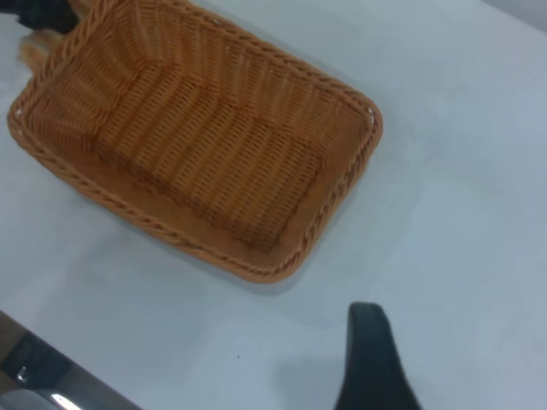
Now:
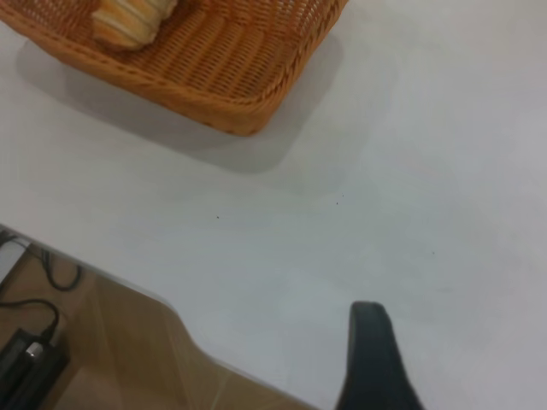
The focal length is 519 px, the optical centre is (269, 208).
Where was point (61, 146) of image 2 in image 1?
[92, 254]
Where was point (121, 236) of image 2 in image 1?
[140, 359]
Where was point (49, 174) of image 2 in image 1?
[79, 285]
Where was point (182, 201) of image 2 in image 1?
[199, 327]
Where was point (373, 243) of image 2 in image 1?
hidden
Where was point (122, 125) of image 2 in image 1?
[150, 235]
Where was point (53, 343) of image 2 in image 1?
hidden
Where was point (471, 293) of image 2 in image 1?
out of view
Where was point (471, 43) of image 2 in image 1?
[511, 172]
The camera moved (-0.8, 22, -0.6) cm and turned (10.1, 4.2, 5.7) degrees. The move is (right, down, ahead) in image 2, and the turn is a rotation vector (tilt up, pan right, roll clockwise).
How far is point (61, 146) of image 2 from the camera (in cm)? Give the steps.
In image 1: (92, 254)
Lens distortion: small
With the camera's turn undone = (92, 254) rotated by (-10.1, -4.2, -5.7) degrees = (52, 372)
Shift in y = 372 - 146 = 226 px
Pixels from centre = 372 - 208 = 164 px
Depth = (focal length · move down - pixels from centre · move ahead) / shift = (519 · 22 - 164 · (-0.6)) / 226 = (11418 - (-98.4)) / 226 = 11516.4 / 226 = 51.0 cm
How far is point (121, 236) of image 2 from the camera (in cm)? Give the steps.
In image 1: (140, 359)
Lens distortion: small
With the camera's turn undone = (140, 359) rotated by (-10.1, -4.2, -5.7) degrees = (110, 485)
Shift in y = 485 - 236 = 249 px
Pixels from centre = 485 - 208 = 277 px
Depth = (focal length · move down - pixels from centre · move ahead) / shift = (519 · 22 - 277 · (-0.6)) / 249 = (11418 - (-166.2)) / 249 = 11584.2 / 249 = 46.5 cm
